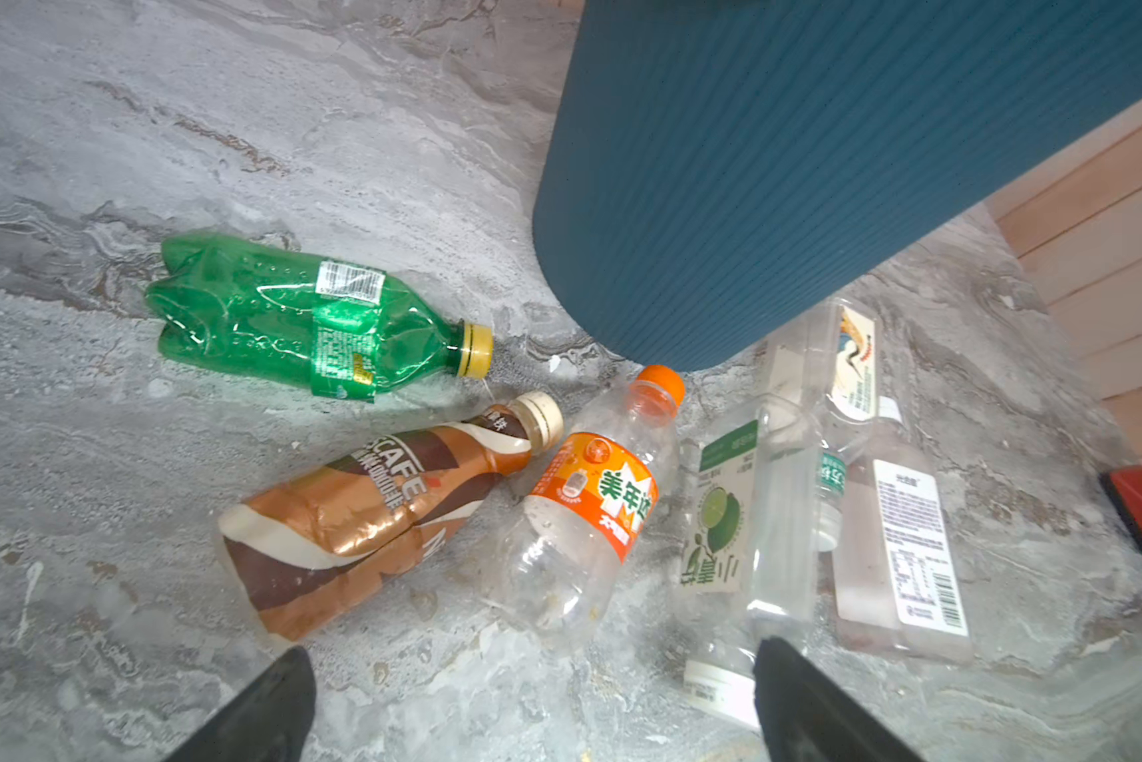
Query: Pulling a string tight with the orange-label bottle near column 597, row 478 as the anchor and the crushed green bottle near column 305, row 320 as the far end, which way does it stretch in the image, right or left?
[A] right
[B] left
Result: [B] left
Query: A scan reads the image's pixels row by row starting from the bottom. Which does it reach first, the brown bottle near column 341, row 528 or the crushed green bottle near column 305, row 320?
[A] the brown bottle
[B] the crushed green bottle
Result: [A] the brown bottle
